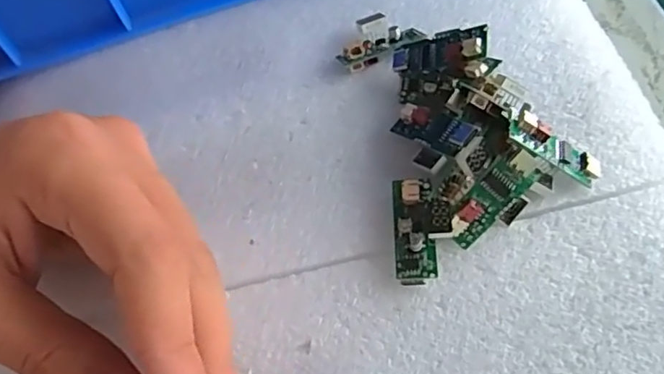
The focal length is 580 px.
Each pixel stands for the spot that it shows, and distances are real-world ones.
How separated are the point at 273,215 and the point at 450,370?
0.273 feet

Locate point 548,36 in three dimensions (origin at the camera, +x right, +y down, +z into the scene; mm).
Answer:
(94, -65, 247)

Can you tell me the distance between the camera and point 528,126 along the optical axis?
0.663 ft

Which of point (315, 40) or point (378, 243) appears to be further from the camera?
point (315, 40)

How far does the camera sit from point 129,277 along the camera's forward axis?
141 mm

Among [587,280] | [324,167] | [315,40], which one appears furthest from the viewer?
[315,40]

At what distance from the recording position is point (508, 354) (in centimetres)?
18.7

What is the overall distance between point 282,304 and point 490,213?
78mm

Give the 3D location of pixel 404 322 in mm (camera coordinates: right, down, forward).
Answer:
(25, 45, 194)

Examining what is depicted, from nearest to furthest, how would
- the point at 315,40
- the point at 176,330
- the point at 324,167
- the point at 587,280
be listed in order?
the point at 176,330 → the point at 587,280 → the point at 324,167 → the point at 315,40

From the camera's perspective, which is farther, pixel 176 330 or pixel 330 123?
pixel 330 123

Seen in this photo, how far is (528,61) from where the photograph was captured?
0.796ft

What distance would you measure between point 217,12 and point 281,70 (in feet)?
0.151

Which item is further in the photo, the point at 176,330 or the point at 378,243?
the point at 378,243

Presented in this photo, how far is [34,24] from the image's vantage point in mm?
254

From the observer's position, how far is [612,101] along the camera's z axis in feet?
0.746

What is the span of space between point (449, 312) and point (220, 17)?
0.167 metres

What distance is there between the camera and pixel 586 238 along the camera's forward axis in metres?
0.202

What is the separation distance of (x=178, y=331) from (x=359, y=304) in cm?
7.3

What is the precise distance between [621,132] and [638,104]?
0.63 inches

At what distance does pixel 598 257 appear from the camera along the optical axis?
0.651 ft

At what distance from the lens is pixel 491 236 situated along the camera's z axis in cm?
20.6

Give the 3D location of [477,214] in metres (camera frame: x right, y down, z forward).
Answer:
(0.050, 0.009, 0.197)
